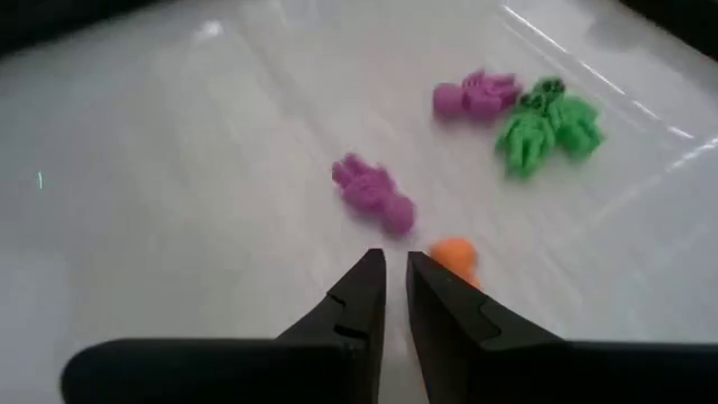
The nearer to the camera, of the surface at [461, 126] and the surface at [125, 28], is the surface at [461, 126].
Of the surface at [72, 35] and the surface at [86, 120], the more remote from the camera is the surface at [72, 35].
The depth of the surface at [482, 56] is 18 cm.
